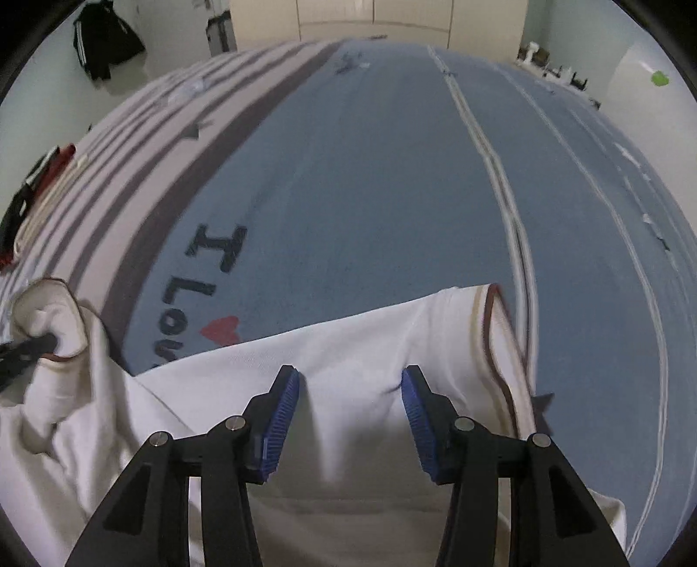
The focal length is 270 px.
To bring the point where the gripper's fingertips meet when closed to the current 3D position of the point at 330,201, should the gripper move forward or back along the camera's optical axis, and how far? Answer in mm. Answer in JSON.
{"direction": "forward", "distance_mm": 40}

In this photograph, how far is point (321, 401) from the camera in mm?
108

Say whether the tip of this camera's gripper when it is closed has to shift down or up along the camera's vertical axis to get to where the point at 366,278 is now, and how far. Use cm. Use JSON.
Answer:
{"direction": "up", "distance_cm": 5.0}

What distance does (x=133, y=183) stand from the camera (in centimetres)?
19.4

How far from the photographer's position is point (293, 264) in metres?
0.147

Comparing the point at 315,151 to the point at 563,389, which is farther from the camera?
the point at 315,151

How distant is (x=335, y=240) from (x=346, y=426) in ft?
0.332

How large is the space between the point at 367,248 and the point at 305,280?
4.0 centimetres

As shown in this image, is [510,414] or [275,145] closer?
[510,414]

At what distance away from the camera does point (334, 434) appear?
0.102 metres

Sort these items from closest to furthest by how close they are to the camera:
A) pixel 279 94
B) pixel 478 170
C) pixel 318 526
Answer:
1. pixel 318 526
2. pixel 478 170
3. pixel 279 94

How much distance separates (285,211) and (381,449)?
0.487ft

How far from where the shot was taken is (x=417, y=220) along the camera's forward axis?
16.1 centimetres

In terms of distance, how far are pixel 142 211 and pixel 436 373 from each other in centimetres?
25.0

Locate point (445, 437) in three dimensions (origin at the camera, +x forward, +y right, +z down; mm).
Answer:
(68, 28, 39)

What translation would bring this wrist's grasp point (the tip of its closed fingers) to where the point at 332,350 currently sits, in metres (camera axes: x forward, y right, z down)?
(-0.014, -0.009, -0.016)

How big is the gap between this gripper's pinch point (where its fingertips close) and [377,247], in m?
0.074

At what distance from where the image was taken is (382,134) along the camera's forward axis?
21.1cm

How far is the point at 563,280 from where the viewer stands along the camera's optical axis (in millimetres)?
141

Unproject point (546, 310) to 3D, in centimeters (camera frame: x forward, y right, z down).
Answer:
(13.2, 11.8, 0.5)

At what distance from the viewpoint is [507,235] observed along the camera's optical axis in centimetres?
15.7

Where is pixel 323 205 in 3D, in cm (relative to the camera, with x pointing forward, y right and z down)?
(16.7, -1.8, -6.4)

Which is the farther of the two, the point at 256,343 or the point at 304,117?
the point at 304,117

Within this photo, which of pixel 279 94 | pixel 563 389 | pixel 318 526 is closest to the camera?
pixel 318 526

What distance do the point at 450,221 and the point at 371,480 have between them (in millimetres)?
153

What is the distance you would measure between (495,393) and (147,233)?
0.807 ft

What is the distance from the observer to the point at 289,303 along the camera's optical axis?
5.39 inches
